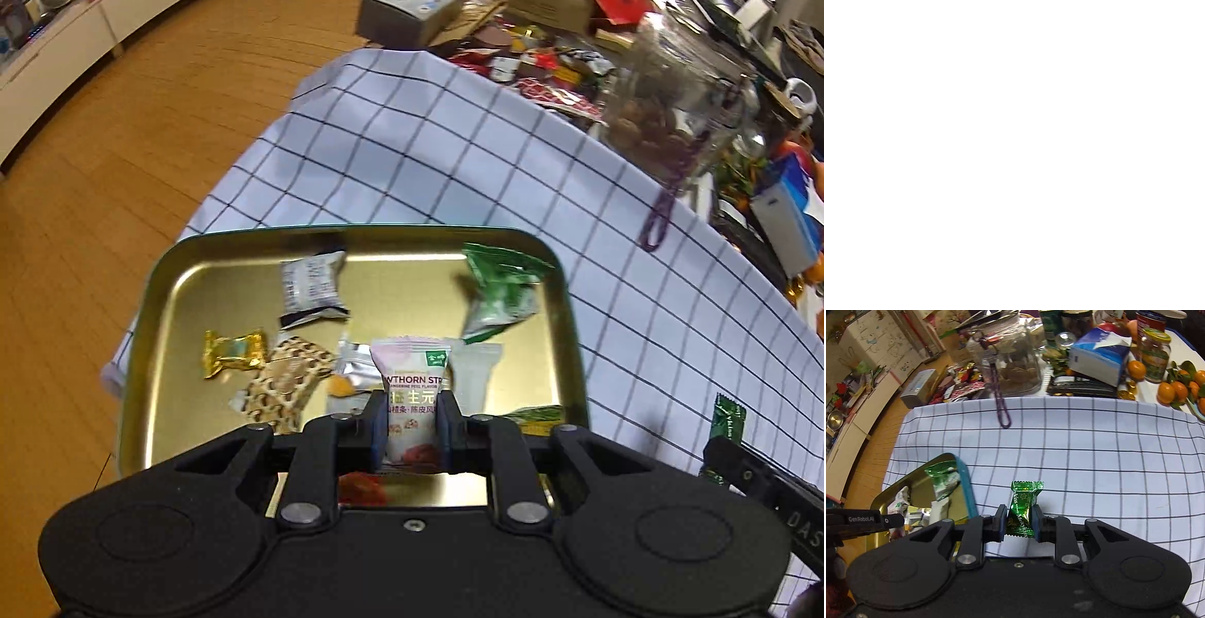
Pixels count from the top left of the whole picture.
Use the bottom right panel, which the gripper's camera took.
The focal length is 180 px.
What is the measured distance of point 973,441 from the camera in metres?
0.331

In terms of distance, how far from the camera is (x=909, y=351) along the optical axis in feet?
5.512

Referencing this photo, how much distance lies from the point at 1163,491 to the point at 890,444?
149.4 centimetres

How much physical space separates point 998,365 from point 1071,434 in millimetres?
171

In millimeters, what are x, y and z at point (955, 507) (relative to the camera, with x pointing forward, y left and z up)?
(289, 112, -72)

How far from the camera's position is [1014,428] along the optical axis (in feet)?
1.025

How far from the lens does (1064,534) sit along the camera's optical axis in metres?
0.074

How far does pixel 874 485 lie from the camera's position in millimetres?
915

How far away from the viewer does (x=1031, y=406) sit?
0.295 m

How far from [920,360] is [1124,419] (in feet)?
8.789

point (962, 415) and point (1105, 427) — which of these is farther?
point (962, 415)

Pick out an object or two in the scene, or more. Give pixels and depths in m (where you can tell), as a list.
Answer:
- green candy (1024, 511): 0.130 m
- purple cord (1001, 405)
- checked cloth (1086, 464): 0.257 m
- tissue box (1100, 362): 0.254 m
- glass jar (1012, 357)

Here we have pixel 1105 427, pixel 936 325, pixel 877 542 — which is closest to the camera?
pixel 1105 427

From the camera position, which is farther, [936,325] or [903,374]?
[903,374]

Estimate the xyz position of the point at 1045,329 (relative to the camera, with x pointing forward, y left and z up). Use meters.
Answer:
(0.368, -0.067, 0.364)

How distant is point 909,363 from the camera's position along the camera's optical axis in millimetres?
1739

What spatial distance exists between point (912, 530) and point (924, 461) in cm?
15.7

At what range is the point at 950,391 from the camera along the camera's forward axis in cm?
41.7
